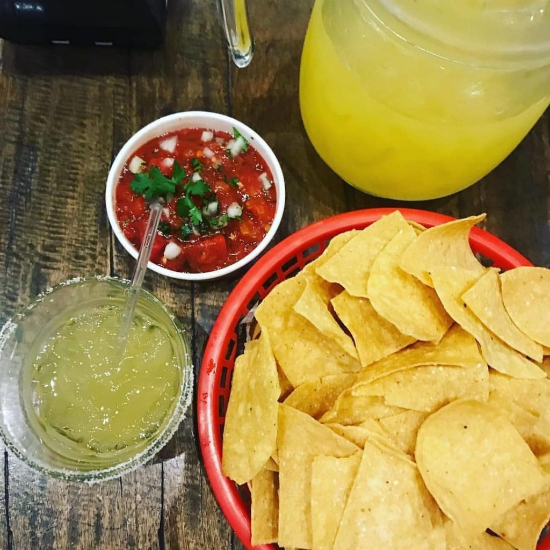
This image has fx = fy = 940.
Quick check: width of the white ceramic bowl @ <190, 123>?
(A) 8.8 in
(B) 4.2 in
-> (B) 4.2 in
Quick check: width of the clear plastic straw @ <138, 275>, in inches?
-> 0.2 in
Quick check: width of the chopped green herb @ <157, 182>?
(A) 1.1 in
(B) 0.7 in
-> (B) 0.7 in
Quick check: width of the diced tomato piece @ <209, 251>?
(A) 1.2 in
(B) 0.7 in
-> (B) 0.7 in
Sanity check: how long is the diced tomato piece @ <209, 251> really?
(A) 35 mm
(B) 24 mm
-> (B) 24 mm
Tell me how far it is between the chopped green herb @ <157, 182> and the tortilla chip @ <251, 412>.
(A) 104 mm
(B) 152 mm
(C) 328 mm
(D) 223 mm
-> (B) 152 mm
